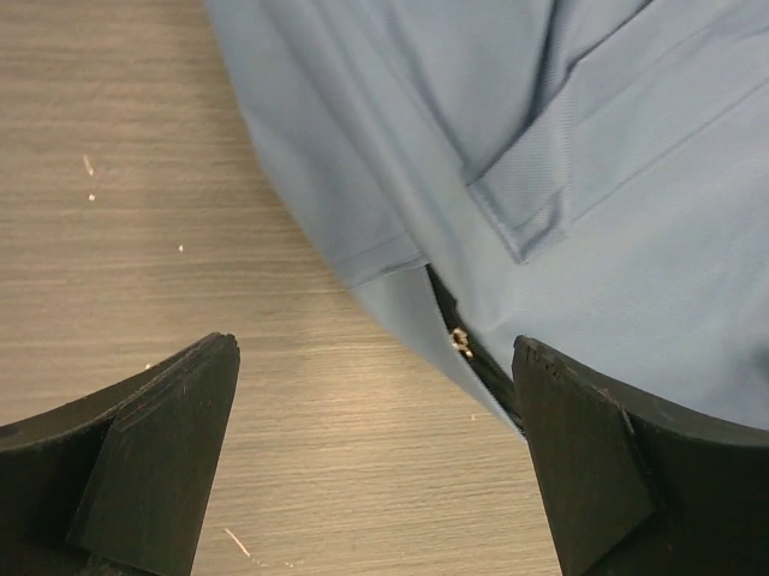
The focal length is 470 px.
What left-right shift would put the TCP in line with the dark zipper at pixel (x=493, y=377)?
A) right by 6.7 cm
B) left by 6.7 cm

A

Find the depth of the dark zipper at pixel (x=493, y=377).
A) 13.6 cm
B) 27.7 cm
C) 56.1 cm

B

